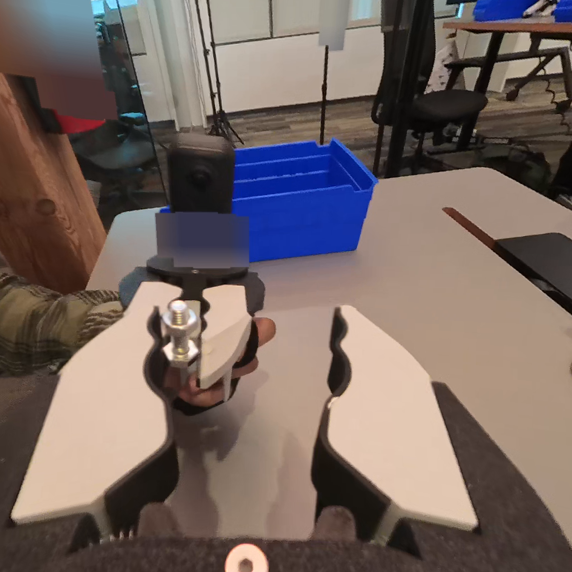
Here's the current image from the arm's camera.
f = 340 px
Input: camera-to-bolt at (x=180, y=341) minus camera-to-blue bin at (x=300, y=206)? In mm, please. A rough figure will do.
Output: -328 millimeters
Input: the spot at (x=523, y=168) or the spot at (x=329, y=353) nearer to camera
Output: the spot at (x=329, y=353)
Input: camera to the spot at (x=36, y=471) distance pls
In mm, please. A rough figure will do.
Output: 56 millimeters
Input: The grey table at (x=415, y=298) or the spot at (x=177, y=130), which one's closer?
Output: the grey table at (x=415, y=298)
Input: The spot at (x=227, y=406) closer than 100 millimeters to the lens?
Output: no
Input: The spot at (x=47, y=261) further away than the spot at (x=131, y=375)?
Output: yes
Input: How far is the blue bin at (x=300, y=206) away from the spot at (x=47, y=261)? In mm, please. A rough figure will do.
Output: 601 millimeters
